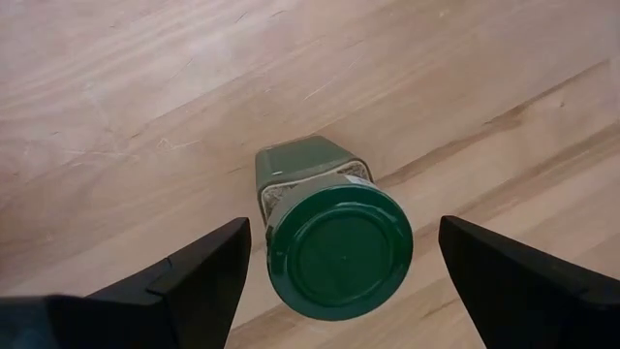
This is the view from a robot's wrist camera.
fingers to the lid how far
Options: 1.6 inches | 6.4 inches | 0.8 inches | 3.2 inches
0.8 inches
